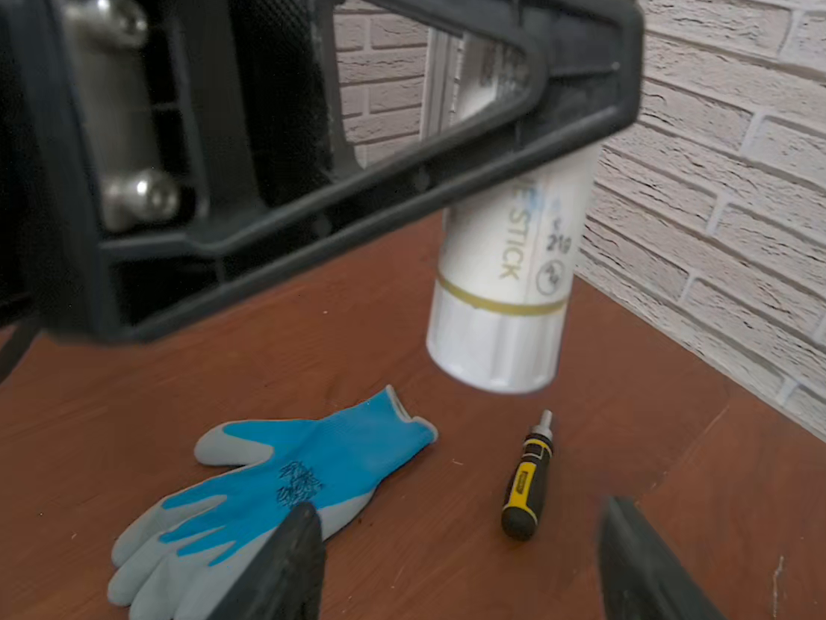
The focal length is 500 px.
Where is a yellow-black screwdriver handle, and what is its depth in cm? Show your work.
Position in the image: (526, 487)
Edge pixels: (516, 538), (539, 434)
Apparent size = sqrt((539 - 516)^2 + (538 - 434)^2) = 107 px
True size: about 8.0 cm
Distance = focal length * true size / apparent size = 500 * 8.0 / 107 = 37.4 cm
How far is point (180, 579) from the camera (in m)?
0.308
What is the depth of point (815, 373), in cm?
52.6
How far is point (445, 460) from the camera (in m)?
0.424
